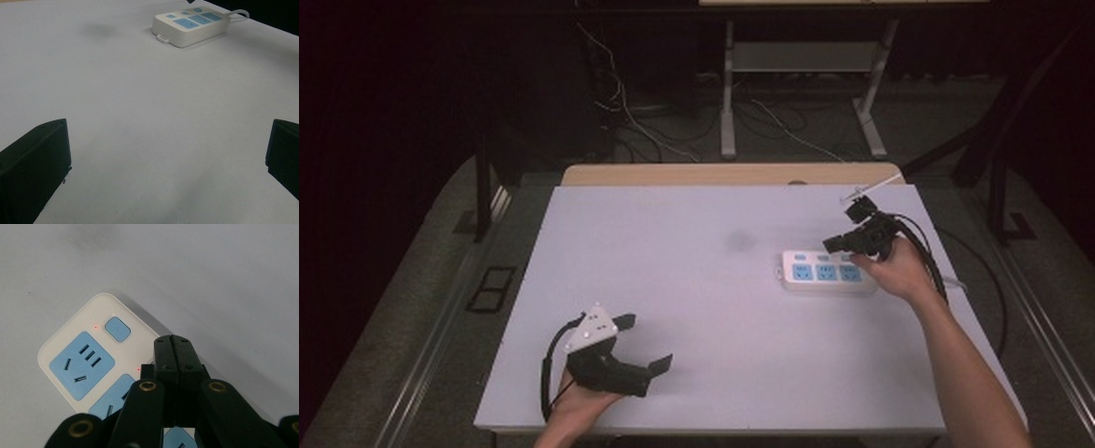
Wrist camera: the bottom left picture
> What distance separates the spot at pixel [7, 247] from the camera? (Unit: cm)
21.5
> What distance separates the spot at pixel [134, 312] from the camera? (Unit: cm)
17.3
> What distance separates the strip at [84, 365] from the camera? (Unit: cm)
13.5
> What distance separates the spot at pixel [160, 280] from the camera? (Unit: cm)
17.8
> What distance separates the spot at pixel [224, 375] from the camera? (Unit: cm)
15.0
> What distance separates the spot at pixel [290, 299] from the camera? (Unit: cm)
15.8
